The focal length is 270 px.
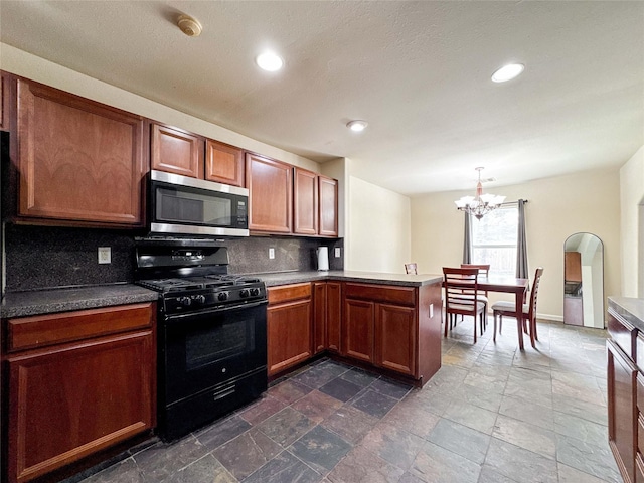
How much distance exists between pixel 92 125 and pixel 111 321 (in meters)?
1.26

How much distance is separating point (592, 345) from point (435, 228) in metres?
3.10

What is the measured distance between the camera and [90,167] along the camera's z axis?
174 centimetres

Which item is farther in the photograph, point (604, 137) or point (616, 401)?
point (604, 137)

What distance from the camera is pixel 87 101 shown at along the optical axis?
67.8 inches

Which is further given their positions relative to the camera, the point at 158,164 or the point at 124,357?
the point at 158,164

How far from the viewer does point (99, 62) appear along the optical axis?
1788 millimetres

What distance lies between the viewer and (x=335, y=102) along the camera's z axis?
2.23 m

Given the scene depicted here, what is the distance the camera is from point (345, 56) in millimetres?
1696

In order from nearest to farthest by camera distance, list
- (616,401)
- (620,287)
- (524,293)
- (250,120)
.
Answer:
1. (616,401)
2. (250,120)
3. (524,293)
4. (620,287)

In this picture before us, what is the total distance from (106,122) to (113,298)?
3.86 feet

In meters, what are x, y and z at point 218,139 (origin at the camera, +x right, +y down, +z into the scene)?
(-1.04, -1.03, 2.72)

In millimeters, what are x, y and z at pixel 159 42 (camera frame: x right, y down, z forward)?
(-958, -1172, 1601)

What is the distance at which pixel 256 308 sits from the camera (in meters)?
2.15

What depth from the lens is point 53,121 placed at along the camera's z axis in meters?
1.61

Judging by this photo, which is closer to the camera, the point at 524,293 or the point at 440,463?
the point at 440,463

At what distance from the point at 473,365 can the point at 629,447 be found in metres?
1.59

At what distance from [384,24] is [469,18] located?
43 cm

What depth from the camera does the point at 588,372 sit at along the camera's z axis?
2.62 meters

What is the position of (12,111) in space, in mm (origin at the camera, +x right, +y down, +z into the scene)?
(-1691, -712, 1483)

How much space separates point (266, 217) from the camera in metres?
2.74

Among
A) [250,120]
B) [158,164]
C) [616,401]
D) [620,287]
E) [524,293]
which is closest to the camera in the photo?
[616,401]

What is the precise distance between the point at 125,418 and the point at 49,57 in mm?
2299
